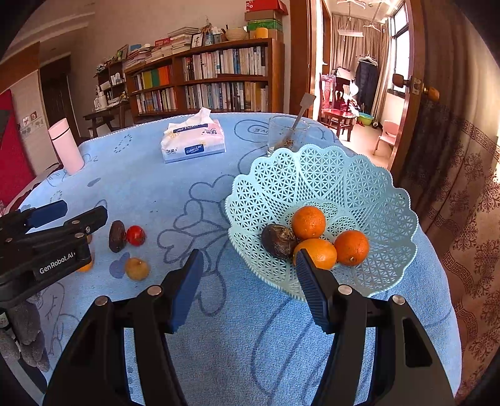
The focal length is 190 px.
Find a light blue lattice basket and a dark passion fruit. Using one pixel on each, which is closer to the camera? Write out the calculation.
Light blue lattice basket: pixel (358, 187), depth ≈ 23.3 cm
Dark passion fruit: pixel (278, 241), depth ≈ 18.7 cm
Depths: 18.7 < 23.3
Closer to the camera: dark passion fruit
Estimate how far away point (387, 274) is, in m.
0.135
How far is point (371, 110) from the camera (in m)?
3.352
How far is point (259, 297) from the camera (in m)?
0.170
